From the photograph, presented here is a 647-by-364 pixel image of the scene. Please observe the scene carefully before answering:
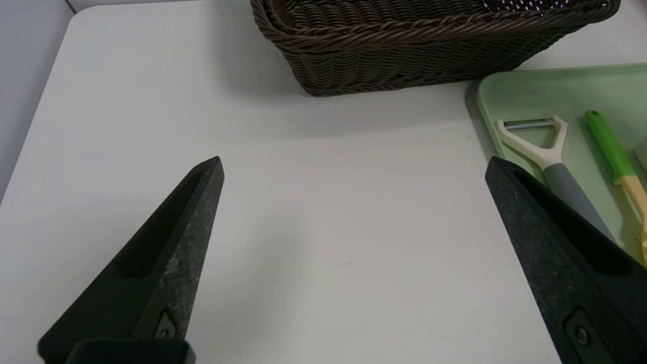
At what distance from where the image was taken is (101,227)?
28.4 centimetres

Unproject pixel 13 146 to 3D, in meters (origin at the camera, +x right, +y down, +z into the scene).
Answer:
(-0.286, -0.033, 0.322)

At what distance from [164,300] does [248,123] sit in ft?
0.904

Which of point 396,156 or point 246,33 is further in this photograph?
point 246,33

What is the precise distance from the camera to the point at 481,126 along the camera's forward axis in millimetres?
336

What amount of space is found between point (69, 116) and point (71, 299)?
0.180m

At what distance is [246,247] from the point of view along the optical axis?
27.7 cm

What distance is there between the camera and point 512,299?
0.852 feet

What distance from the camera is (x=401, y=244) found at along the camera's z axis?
0.917 ft

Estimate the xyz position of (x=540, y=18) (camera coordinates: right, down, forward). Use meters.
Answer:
(0.166, -0.125, 0.265)

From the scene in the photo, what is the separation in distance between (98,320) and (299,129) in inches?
10.97

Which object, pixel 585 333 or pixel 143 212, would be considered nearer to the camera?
pixel 585 333

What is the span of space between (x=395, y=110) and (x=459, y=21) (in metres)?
0.101

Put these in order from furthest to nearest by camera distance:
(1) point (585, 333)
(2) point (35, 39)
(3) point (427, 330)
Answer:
1. (2) point (35, 39)
2. (3) point (427, 330)
3. (1) point (585, 333)

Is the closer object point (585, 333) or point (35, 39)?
point (585, 333)

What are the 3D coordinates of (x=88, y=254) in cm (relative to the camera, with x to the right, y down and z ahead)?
(-18.3, 5.7, 27.3)

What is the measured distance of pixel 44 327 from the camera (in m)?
0.248

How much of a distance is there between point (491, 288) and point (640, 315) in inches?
8.56

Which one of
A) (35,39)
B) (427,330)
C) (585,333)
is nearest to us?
(585,333)

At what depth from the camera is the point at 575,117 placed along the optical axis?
0.340 m

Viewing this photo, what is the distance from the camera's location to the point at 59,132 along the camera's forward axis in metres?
0.328

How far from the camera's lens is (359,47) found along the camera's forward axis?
0.256 meters

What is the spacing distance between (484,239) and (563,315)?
0.214 m
